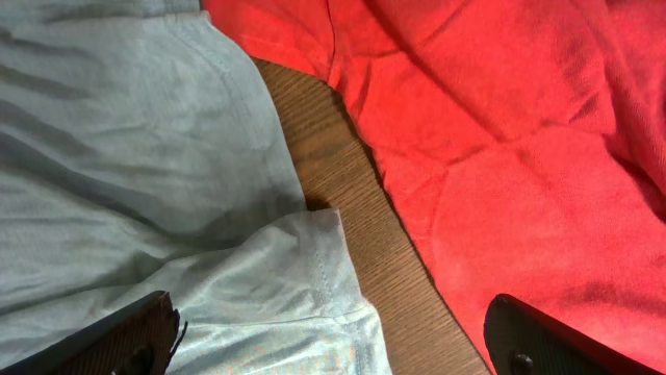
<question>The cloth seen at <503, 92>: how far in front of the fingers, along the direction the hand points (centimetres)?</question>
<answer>10.6</answer>
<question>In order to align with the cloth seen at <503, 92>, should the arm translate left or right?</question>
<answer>right</answer>
